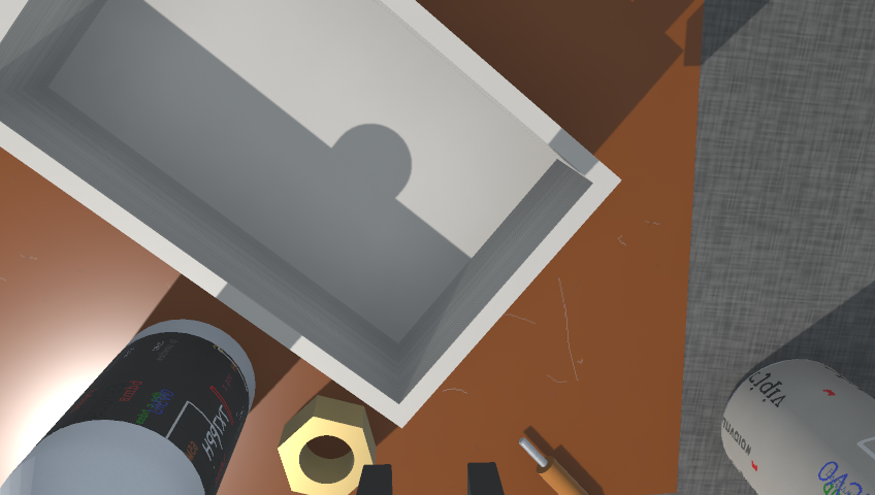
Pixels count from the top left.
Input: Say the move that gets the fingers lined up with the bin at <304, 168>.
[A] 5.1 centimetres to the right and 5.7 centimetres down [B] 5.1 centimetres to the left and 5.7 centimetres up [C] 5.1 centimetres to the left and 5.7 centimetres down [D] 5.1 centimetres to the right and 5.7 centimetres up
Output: B
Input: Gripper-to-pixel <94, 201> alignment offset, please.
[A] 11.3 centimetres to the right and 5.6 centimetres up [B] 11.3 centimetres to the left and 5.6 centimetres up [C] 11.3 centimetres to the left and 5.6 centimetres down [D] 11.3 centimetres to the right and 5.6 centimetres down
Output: B
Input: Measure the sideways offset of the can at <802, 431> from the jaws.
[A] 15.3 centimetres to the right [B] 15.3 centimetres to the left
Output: A
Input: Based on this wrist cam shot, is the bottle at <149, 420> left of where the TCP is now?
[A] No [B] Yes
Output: B
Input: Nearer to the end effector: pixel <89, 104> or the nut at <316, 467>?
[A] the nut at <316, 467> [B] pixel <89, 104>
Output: A
